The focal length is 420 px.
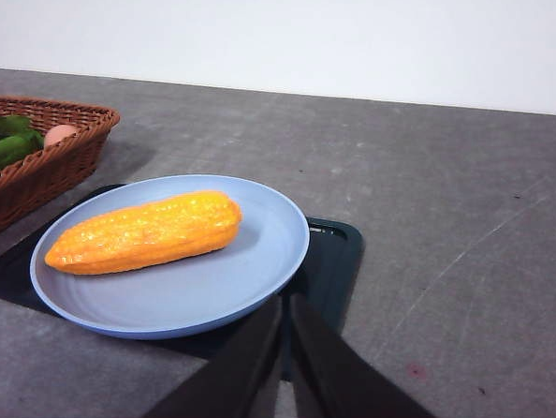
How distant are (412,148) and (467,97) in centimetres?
18.9

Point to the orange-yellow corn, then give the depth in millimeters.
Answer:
(146, 231), 301 millimeters

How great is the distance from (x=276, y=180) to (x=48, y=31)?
595 millimetres

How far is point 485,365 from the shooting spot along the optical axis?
25.5cm

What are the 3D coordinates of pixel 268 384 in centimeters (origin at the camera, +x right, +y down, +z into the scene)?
(-0.2, 3.8, 9.2)

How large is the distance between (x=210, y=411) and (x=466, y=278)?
0.296 metres

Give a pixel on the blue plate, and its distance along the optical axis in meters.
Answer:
[258,263], 0.324 meters

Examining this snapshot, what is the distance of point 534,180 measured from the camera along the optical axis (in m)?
0.451

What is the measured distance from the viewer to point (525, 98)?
61.5 cm

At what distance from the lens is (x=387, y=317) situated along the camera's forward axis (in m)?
0.288

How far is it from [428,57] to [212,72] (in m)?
0.351

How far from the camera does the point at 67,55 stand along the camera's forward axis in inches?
30.87

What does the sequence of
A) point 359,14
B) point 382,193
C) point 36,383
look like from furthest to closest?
1. point 359,14
2. point 382,193
3. point 36,383

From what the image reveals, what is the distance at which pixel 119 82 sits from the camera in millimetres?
776

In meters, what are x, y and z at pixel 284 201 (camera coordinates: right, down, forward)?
(0.005, -0.007, 0.362)

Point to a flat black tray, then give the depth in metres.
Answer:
(337, 253), 0.342 metres

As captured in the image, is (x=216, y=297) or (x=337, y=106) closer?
(x=216, y=297)

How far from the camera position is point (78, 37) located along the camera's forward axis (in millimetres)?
759

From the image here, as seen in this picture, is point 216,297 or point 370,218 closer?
point 216,297

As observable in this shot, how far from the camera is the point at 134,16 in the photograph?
28.01 inches
